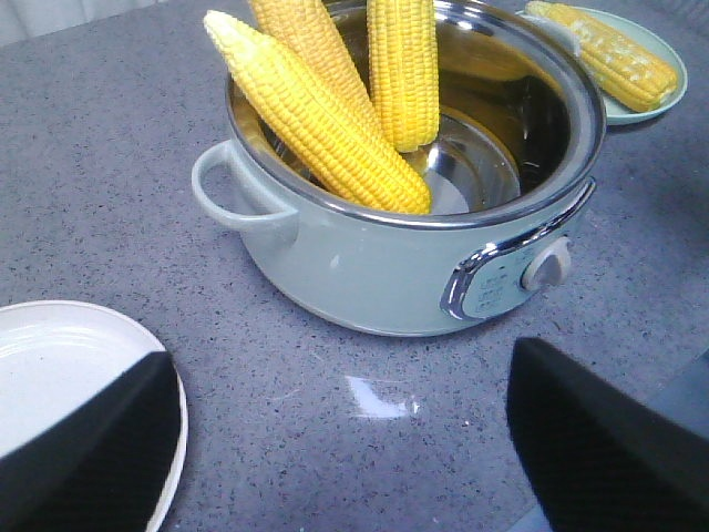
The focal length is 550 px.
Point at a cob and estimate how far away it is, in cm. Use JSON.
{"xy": [352, 161], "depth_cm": 34.2}
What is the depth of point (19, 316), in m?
0.36
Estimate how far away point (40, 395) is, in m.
0.35
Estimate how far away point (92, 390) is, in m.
0.35
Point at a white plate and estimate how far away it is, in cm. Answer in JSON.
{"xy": [62, 348], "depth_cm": 36.6}
